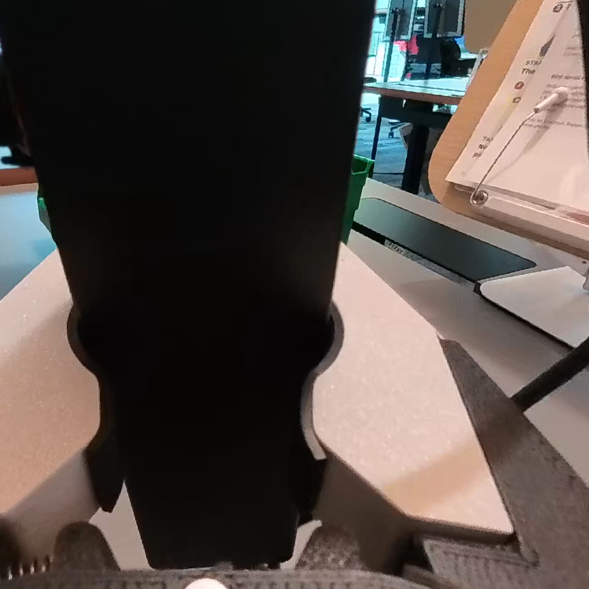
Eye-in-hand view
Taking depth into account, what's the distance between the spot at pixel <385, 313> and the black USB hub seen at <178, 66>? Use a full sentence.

As the crow flies, the spot at pixel <385, 313> to the black USB hub seen at <178, 66> is 2.4 inches.

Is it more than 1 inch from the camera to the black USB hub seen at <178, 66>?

yes

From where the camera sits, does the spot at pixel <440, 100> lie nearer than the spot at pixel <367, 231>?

no

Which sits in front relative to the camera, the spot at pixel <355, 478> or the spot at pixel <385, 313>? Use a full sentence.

Between the spot at pixel <355, 478> and the spot at pixel <385, 313>, the lens is nearest to the spot at pixel <355, 478>.

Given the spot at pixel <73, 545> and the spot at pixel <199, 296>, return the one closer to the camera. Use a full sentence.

The nearer to the camera, of the spot at pixel <73, 545> and the spot at pixel <199, 296>, is the spot at pixel <73, 545>.

